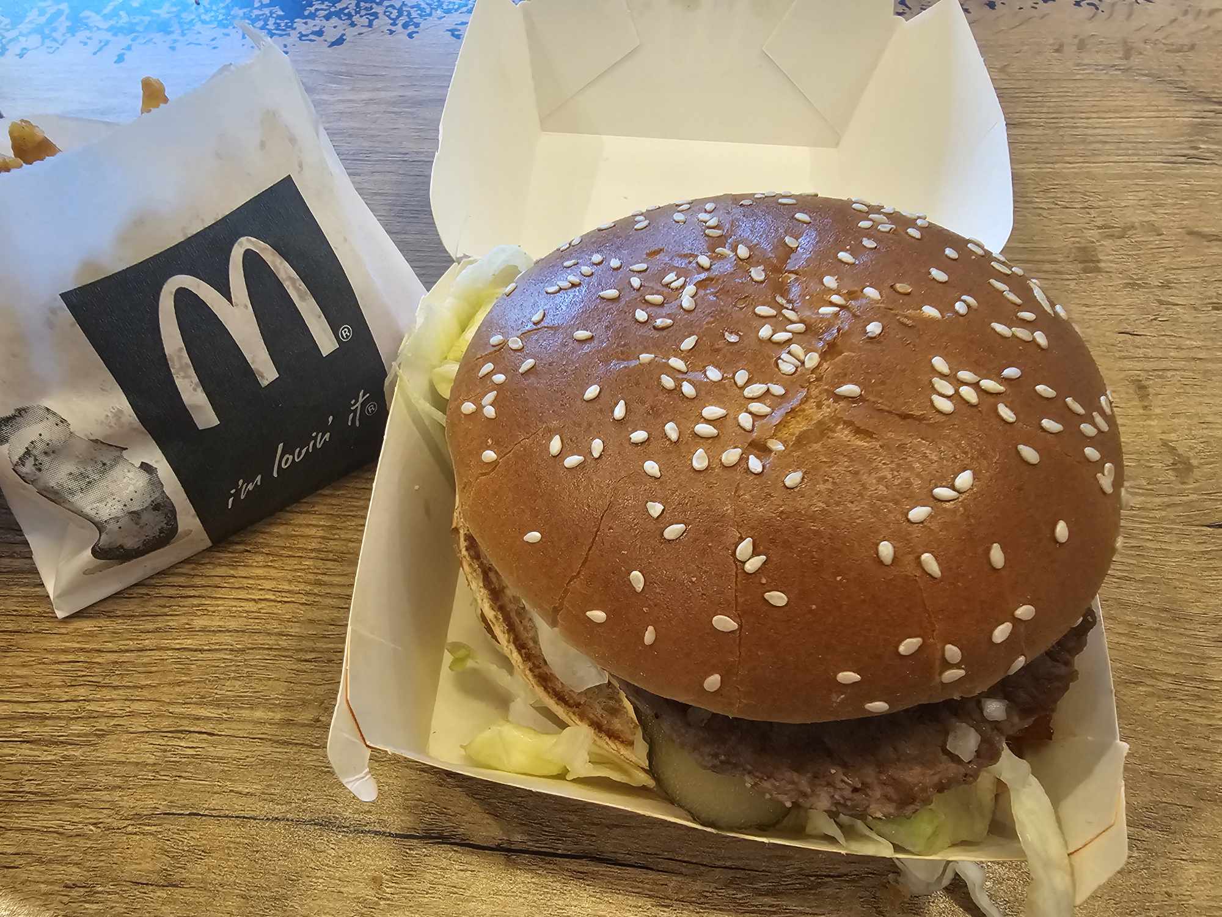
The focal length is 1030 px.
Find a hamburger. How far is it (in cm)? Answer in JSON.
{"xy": [788, 502], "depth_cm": 16.6}
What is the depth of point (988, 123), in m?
0.262
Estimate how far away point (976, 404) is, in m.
0.172
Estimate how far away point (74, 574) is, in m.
0.226
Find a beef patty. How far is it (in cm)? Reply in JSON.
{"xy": [871, 742], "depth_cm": 18.4}
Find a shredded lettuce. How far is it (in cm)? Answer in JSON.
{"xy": [548, 754], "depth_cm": 20.5}
